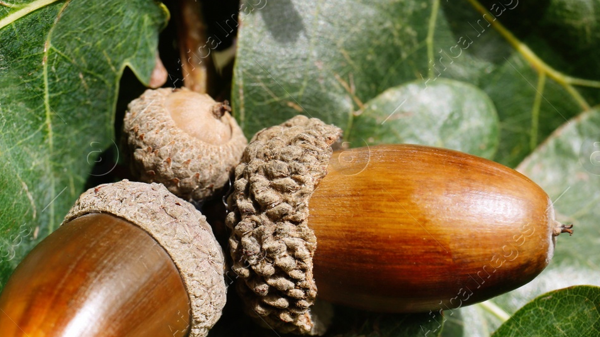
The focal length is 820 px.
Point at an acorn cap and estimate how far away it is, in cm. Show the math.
Position in the image: (278, 222)
Opposite edges: (273, 327), (287, 121)
Size in pixels = √((287 - 273)² + (327 - 121)²) = 206 px
True size ≈ 1.9 cm
Depth = focal length · true size / size in pixels = 820 · 1.9 / 206 = 7.6 cm
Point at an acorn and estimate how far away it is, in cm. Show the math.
Position in the image: (377, 227)
Opposite edges: (226, 221), (570, 230)
Size in pixels = √((570 - 226)² + (230 - 221)²) = 344 px
True size ≈ 3.1 cm
Depth = focal length · true size / size in pixels = 820 · 3.1 / 344 = 7.4 cm
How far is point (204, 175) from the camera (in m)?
0.08
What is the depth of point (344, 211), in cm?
7.3
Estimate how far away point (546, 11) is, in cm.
9.4
